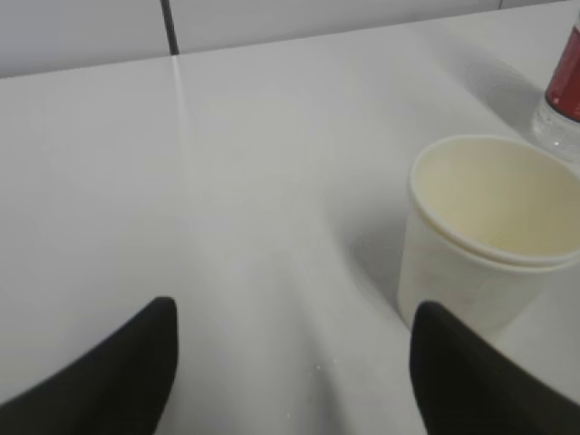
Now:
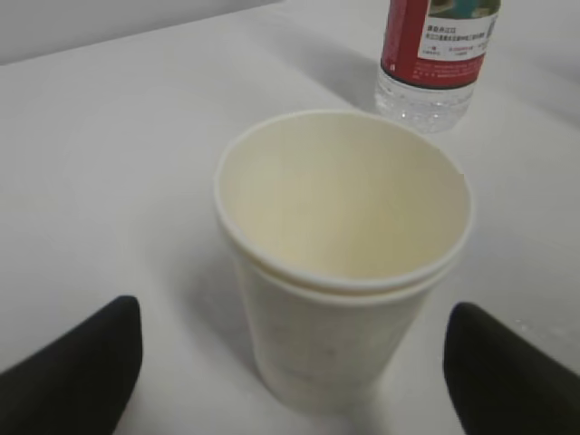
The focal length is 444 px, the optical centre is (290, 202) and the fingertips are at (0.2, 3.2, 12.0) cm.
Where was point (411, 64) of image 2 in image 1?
[575, 101]
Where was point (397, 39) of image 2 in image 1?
[566, 77]
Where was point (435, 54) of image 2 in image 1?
out of view
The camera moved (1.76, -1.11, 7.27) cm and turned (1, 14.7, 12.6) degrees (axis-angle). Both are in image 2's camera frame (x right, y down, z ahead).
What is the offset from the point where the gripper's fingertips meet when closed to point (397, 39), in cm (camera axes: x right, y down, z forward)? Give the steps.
Match in image 1: (566, 77)
Lens distortion: small
Corrected for the turn = (566, 77) rotated by (-1, -14.7, -12.6) degrees = (399, 59)
Disparity in y = 59 - 39 = 20 px
Pixels from centre = 59 - 202 = -143 px
Depth = (focal length * move down - pixels from centre * move ahead) / disparity = (444 * (-1.11) - (-143) * 7.27) / 20 = (-492.84 - (-1039.61)) / 20 = 546.77 / 20 = 27.3 cm
Right of the camera = (x - centre x) * depth / focal length = (397 - 290) * 27.3 / 444 = 6.6 cm
Down from the camera = (y - centre y) * depth / focal length = (39 - 202) * 27.3 / 444 = -10.0 cm
Offset = (right, down, depth) - fingertips = (6.6, -10.0, 27.3) - (0.2, 3.2, 12.0) = (6.4, -13.2, 15.3) cm
Between the fingers? no
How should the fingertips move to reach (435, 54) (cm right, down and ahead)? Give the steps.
Match in image 1: out of view, so can't triangulate
Estimated depth ~ 26.0 cm
Right of the camera = (x - centre x) * depth / focal length = (435 - 290) * 26.0 / 444 = 8.5 cm
Down from the camera = (y - centre y) * depth / focal length = (54 - 202) * 26.0 / 444 = -8.7 cm
Offset = (right, down, depth) - fingertips = (8.5, -8.7, 26.0) - (0.2, 3.2, 12.0) = (8.3, -11.9, 14.0) cm
Between the fingers? no
